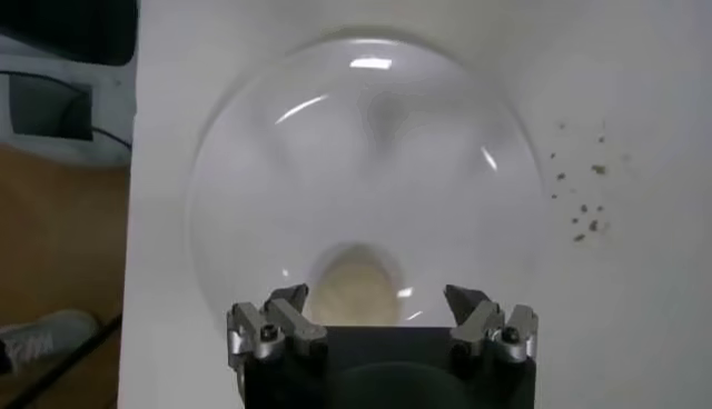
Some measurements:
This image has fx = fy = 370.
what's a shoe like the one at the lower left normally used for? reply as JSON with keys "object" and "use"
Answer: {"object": "shoe", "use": "worn on the foot to protect it while walking"}
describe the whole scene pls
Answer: A gripper with two metal-tipped fingers is over a white table, with a large, shiny, round whitish object in front of it and a beige round patch between the fingers. Small brown crumbs or bits are scattered on the table to the right. On the left, past the table edge, there's a brown floor with part of a shoe, plus some dark items and a cable.
What depth would a depth sensor at the camera report for pixel x=619, y=143?
Answer: Approximately 362 mm.
What's the spatial distance between the point near x=356, y=288 and pixel x=539, y=172?
Answer: Approximately 201 mm.
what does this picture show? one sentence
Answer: A top-down view of a two-fingered gripper over a white table with a big, glossy round object on it and some small brown bits off to the right.
Next: pixel x=68, y=118 or the point near x=356, y=288, which is closer to the camera?
Answer: The point near x=356, y=288.
Give me the depth of the plate near x=224, y=168.
Answer: Approximately 312 mm.
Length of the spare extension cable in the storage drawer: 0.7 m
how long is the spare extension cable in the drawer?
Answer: The spare extension cable is 0.7 m long.
